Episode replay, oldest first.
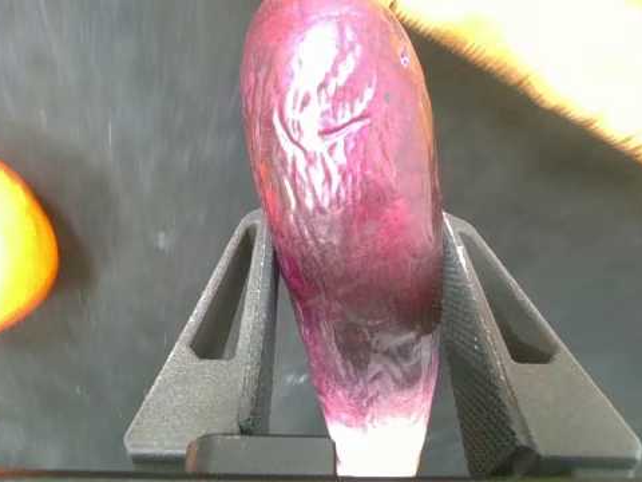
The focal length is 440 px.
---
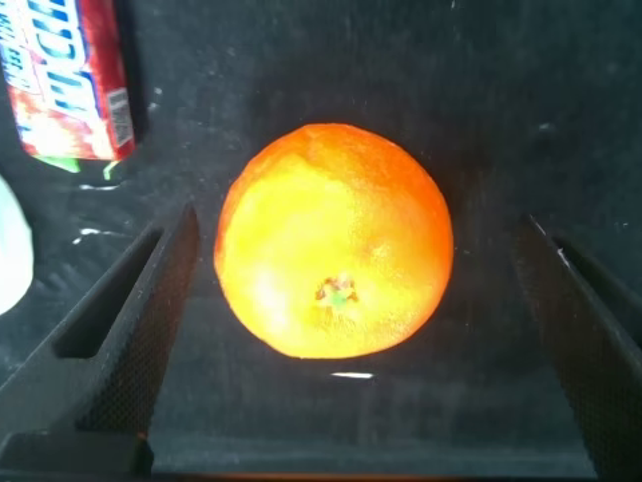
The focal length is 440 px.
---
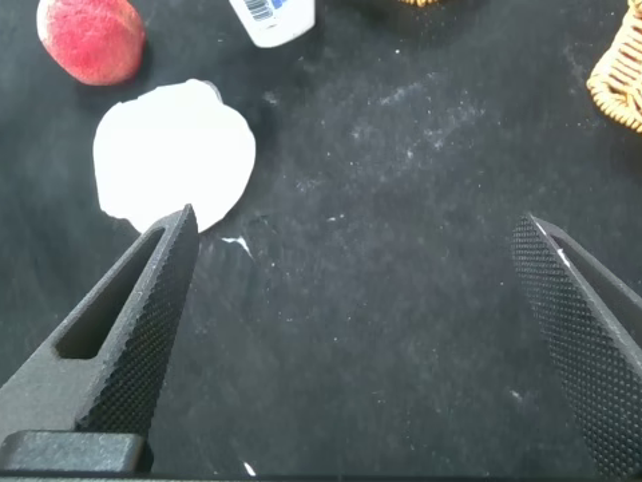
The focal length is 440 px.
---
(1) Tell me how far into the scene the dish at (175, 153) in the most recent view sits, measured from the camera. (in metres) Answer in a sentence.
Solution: Its depth is about 0.267 metres.
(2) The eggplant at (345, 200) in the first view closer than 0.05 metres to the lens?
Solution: No.
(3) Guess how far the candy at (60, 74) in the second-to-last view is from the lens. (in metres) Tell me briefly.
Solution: Estimated at 0.122 metres.
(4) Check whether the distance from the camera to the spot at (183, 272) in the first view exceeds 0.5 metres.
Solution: No.
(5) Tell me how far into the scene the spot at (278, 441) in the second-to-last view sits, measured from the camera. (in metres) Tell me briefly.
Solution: 0.234 metres, roughly.
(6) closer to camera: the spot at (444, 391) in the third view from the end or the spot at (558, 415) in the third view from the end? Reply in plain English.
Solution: The spot at (558, 415) in the third view from the end.
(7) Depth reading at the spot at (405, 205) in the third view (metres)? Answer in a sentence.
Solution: Its depth is about 0.246 metres.
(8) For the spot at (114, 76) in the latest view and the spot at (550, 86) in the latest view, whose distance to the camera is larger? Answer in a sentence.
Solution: That's the spot at (114, 76) in the latest view.
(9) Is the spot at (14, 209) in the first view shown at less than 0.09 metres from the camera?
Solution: No.
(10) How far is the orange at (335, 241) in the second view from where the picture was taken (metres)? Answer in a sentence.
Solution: It's roughly 0.112 metres from the lens.
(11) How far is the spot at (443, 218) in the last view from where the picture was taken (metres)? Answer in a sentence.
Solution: The depth is 0.237 metres.
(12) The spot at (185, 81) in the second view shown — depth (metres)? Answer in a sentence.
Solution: That's 0.140 metres.
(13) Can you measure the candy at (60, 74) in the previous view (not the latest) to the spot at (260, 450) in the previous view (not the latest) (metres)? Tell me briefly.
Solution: Straight line: 0.204 metres.
